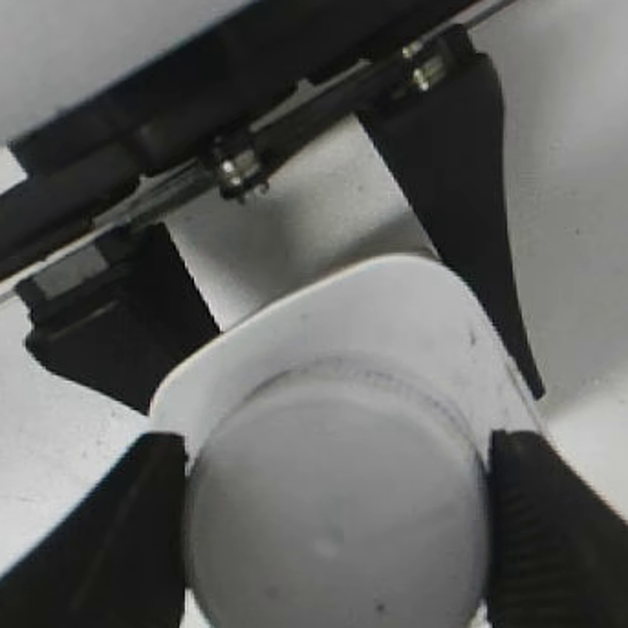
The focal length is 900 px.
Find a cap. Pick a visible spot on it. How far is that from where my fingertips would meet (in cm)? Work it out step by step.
Where the fingertips would meet: at (340, 499), depth ≈ 12.1 cm
Cap: at (334, 553), depth ≈ 10.3 cm
Forward = object depth - fingertip depth = 10.3 - 12.1 = -1.8 cm
Right of the fingertips ≈ 0.0 cm
Down from the fingertips ≈ 0.2 cm
Straight-line distance = √(forward² + right² + down²) = √((-1.8)² + 0.0² + 0.2²) = 1.8 cm
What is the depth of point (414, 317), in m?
0.13
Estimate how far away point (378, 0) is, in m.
0.14
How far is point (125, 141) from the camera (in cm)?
13.2
